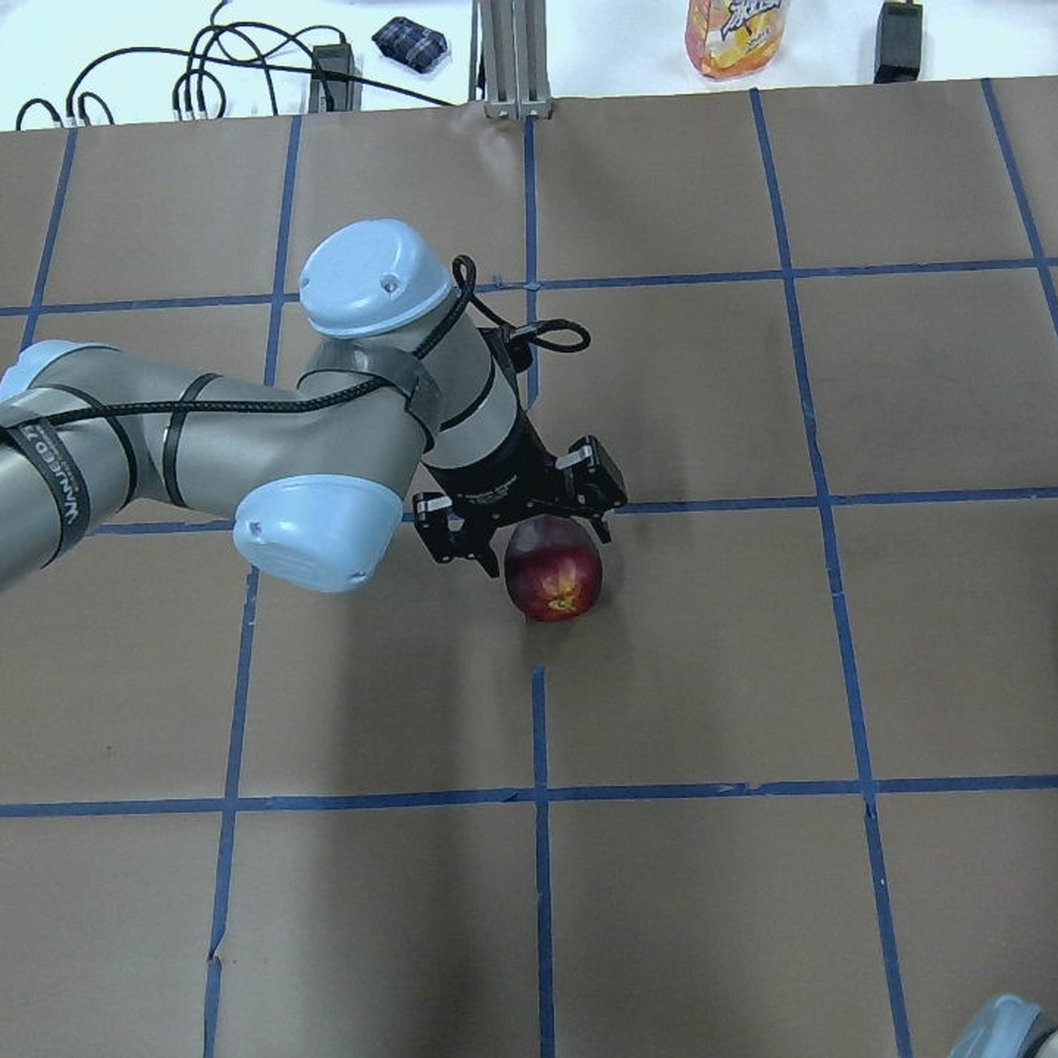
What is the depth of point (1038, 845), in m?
0.751
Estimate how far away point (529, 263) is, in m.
0.993
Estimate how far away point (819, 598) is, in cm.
83.6
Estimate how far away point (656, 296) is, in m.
0.970
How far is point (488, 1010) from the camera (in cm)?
72.3
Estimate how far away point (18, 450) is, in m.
0.454
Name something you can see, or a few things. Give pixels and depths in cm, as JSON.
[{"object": "black power adapter", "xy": [346, 94], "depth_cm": 117.1}, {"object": "dark blue checkered pouch", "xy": [419, 47], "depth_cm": 120.8}]
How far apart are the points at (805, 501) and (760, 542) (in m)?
0.055
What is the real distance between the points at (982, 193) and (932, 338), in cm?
17.8
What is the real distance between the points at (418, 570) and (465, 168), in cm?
44.1
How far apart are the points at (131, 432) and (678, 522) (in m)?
0.488
